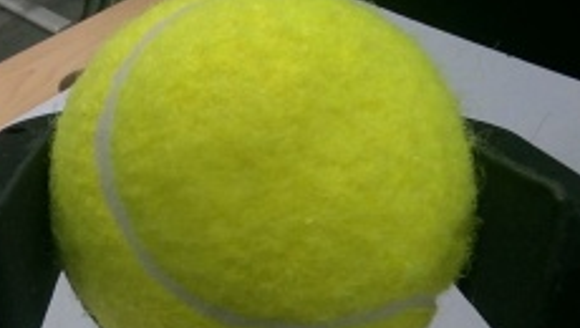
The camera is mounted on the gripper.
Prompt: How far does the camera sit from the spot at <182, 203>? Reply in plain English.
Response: Estimated at 76 mm.

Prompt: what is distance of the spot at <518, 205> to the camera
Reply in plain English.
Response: Its depth is about 91 mm.

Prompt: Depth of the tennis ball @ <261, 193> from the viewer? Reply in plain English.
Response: Looks like 77 mm.

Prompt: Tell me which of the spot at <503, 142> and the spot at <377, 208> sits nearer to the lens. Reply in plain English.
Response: The spot at <377, 208>, by the look of it.

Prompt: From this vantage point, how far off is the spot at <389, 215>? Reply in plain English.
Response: I'd say 81 mm.

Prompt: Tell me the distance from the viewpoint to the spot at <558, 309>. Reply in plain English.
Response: 86 mm, roughly.

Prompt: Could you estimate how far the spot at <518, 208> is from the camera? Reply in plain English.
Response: It's 91 mm away.

